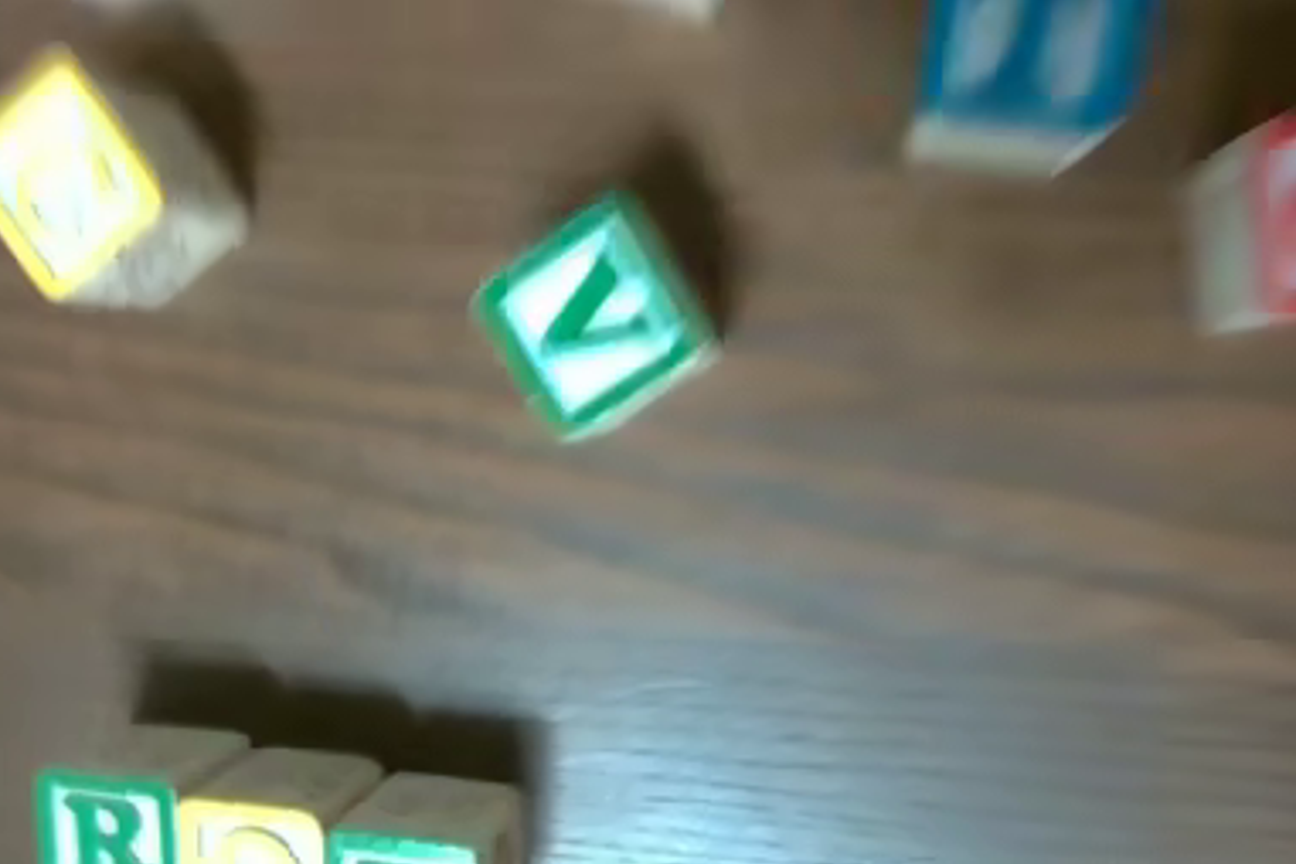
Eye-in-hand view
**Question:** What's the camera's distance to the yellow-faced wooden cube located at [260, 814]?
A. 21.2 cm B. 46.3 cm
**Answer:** A

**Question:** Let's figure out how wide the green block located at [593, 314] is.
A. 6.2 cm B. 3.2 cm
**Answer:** B

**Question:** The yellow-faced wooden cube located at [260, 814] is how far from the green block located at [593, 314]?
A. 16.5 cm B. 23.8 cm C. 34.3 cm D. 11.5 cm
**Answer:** D

